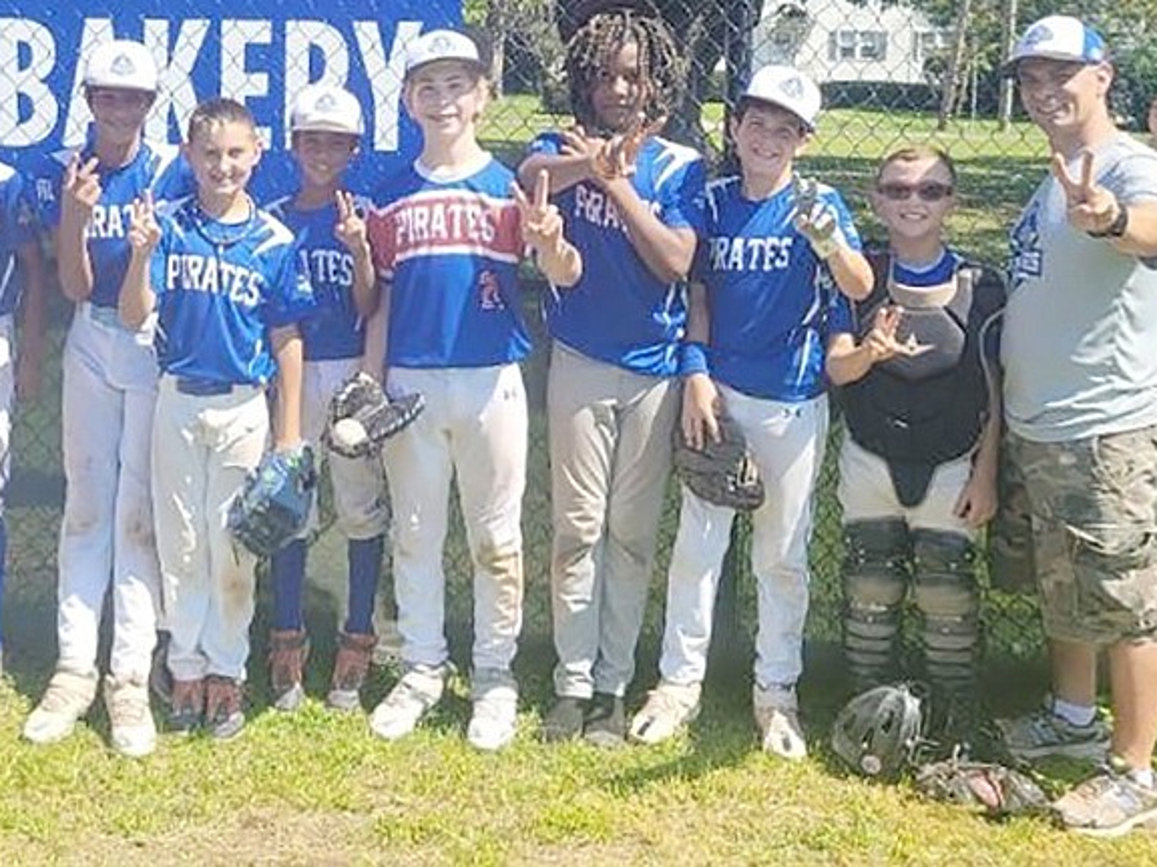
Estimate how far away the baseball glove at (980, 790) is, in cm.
384.2
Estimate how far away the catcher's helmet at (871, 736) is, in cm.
394.1
